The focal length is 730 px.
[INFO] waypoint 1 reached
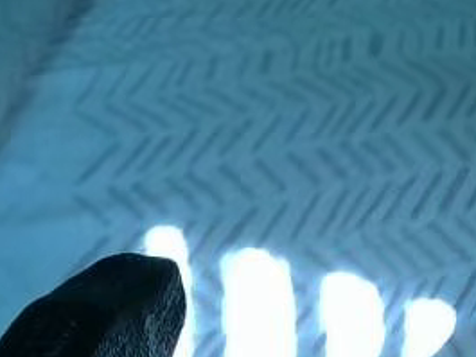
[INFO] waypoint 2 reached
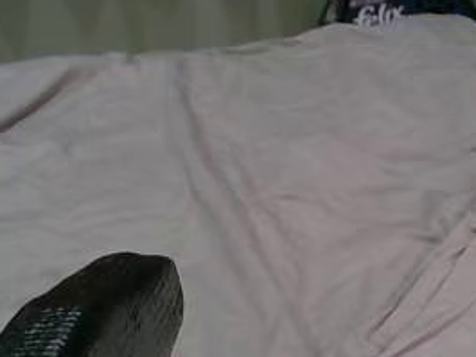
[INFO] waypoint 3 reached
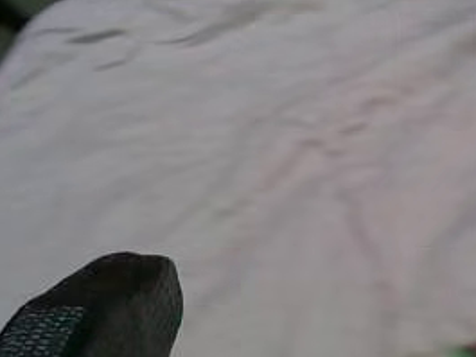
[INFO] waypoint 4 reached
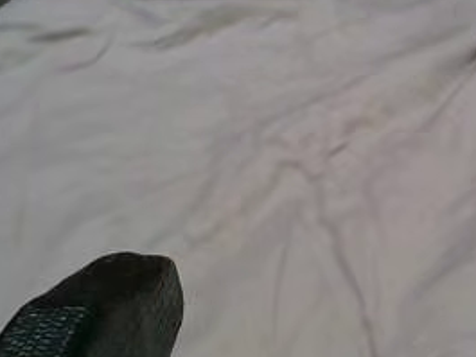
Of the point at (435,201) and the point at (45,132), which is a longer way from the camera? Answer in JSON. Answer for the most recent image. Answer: {"value": "point at (45,132)"}
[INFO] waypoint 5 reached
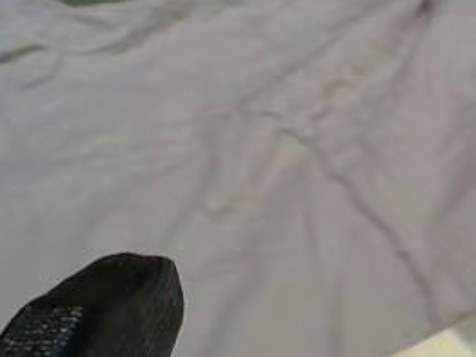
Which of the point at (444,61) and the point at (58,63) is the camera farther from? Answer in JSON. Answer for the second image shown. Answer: {"value": "point at (58,63)"}
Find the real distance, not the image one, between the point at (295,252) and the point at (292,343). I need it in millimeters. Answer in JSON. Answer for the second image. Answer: {"value_mm": 121}
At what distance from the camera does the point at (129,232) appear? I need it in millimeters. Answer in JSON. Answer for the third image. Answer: {"value_mm": 621}
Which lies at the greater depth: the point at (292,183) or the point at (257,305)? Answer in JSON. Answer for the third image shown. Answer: {"value": "point at (292,183)"}
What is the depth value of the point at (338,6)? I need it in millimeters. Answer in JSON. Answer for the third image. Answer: {"value_mm": 946}
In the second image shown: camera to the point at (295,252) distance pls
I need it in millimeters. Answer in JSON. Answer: {"value_mm": 629}
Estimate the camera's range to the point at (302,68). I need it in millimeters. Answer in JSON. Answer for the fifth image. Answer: {"value_mm": 793}
